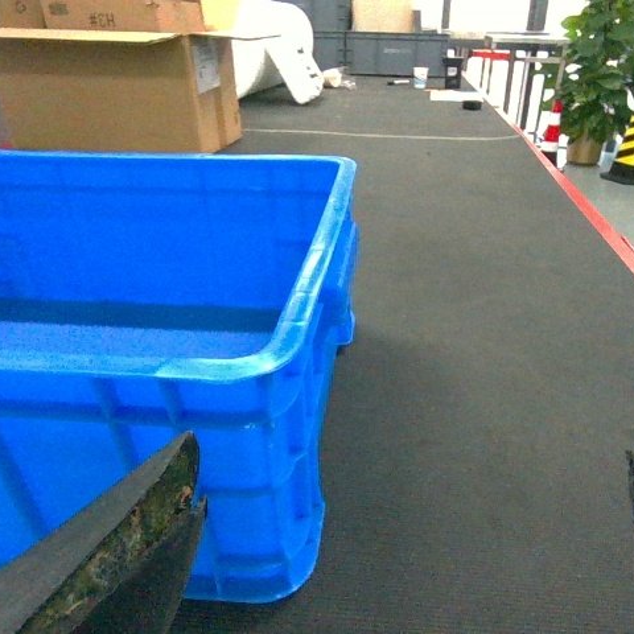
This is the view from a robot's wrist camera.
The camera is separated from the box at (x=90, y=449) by 23 cm.
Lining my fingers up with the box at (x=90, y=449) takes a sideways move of 13 cm left.
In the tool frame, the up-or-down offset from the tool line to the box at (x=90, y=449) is 9 cm down.
